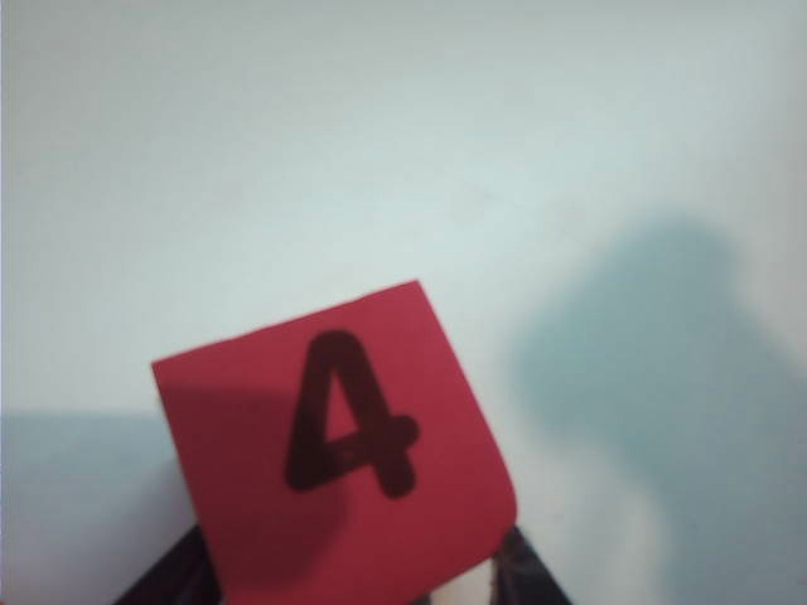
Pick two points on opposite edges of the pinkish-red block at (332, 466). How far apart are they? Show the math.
Actual size ≈ 4.9 cm
Edge pixels: (196, 509), (483, 419)
Apparent size = √((483 - 196)² + (509 - 419)²) = 301 px
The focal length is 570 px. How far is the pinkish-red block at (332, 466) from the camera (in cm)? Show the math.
Depth = focal length · actual size / apparent size = 570 · 4.9 / 301 = 9.3 cm
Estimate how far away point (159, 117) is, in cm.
17.4
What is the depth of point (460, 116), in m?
0.201
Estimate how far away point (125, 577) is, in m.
0.125
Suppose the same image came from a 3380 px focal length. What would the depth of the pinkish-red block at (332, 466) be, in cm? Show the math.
Depth = focal length · actual size / apparent size = 3380 · 4.9 / 301 = 55.0 cm
